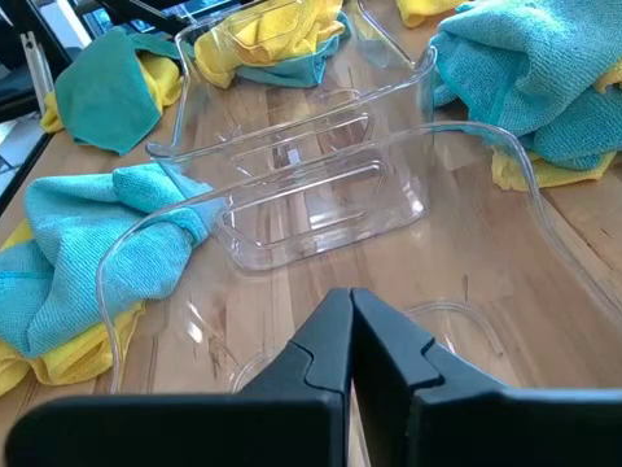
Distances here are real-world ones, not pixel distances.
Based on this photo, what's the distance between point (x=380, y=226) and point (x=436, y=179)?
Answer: 0.060 m
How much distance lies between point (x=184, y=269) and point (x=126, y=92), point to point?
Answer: 0.320 m
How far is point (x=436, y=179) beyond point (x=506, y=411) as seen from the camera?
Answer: 0.277 m
